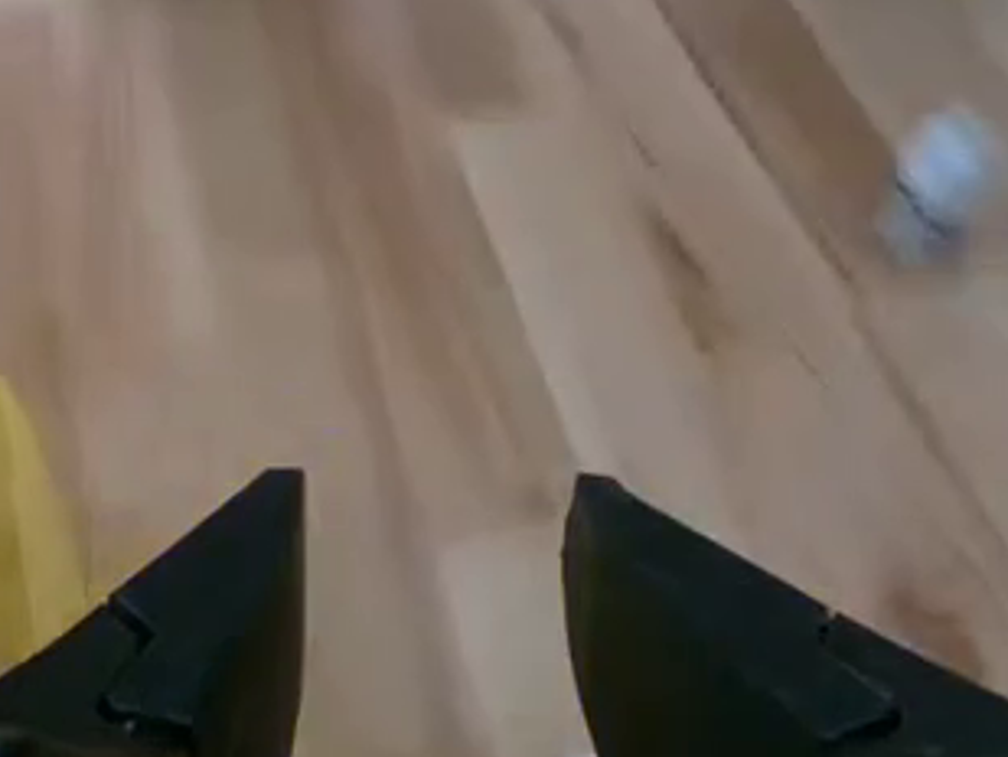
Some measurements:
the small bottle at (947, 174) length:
1.7in
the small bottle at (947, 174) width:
1.0in
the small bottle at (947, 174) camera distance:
11.4in
